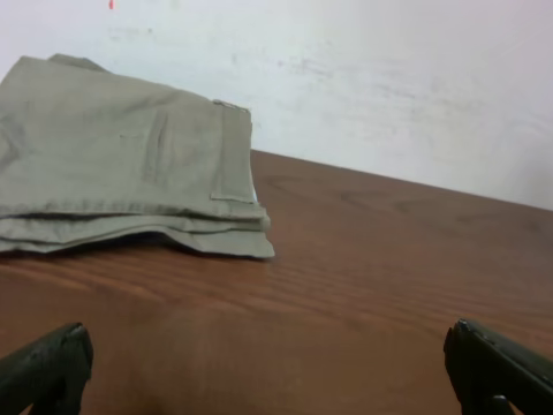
Give me the range from the camera to the spot at pixel column 165, row 257.
35.9 cm
Give me the range from the camera to the spot at pixel column 191, row 23.
52.4 cm
Determine whether the spot at pixel column 204, row 345 is positioned farther from the camera than the spot at pixel column 414, row 87. Reply YES or NO.
NO
Range to the spot at pixel column 407, row 182?
65.6 cm
what's the real distance the spot at pixel column 407, row 182 to the spot at pixel column 133, row 322
51.7 cm
For this image, determine the depth of the spot at pixel column 133, row 322.
28.9 cm
